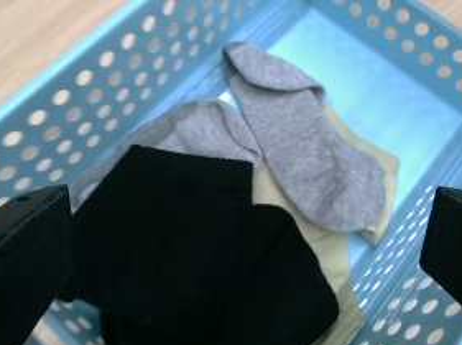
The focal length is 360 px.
**Question:** Not the pixel distance, the real one: how far is the grey sock at [329, 176] from the light blue basket at [457, 99] in millimetres? Roughly is fine.
**Answer:** 120 mm

**Question:** In terms of distance to the camera, which is greater: the grey sock at [329, 176] or the light blue basket?
**Answer:** The light blue basket

**Question:** What gripper opening do I need for the grey sock at [329, 176] in millimetres? Roughly is fine.
**Answer:** 45 mm

**Question:** What would the grey sock at [329, 176] measure tip to tip in millimetres? Roughly is fine.
**Answer:** 147 mm

